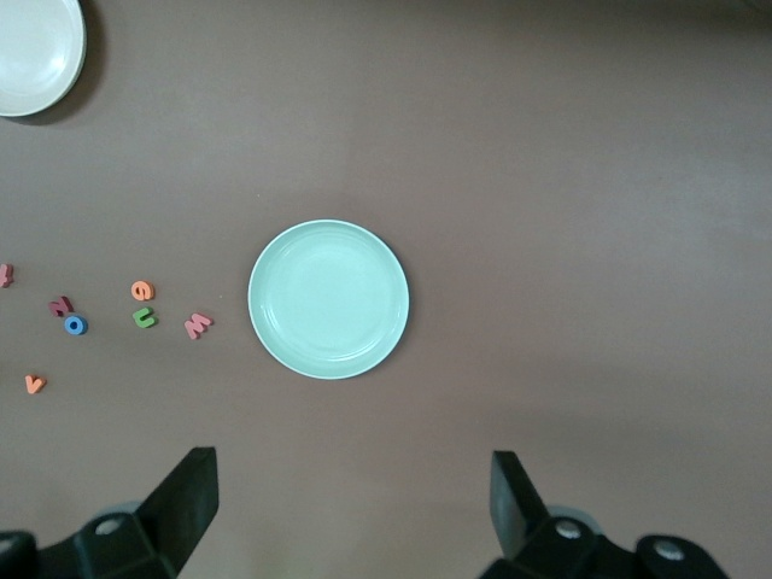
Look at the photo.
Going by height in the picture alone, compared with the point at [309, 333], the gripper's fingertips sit lower.
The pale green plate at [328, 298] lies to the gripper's left.
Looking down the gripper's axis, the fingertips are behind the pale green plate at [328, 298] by 17.0 in.
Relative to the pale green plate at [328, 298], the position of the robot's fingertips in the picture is lower.
